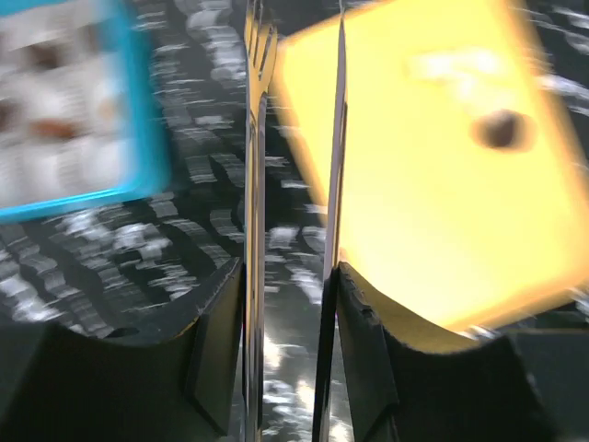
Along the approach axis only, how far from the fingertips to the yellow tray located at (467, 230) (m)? 0.127 m or so.
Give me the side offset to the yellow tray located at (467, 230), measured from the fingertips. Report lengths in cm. 15.8 cm to the right, more or less.
